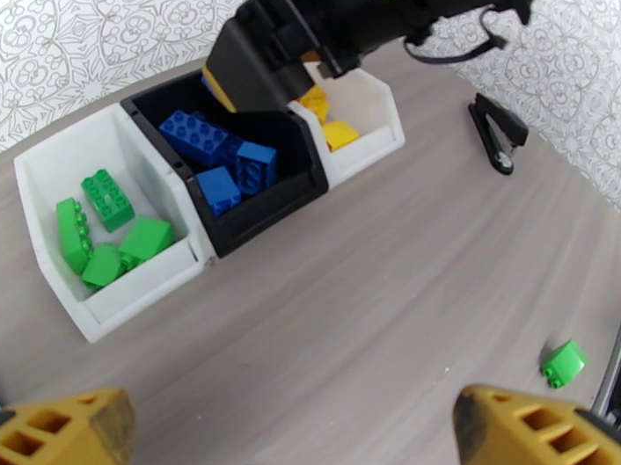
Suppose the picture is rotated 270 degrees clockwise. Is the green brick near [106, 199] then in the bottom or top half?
bottom
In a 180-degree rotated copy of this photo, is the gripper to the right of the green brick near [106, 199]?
no
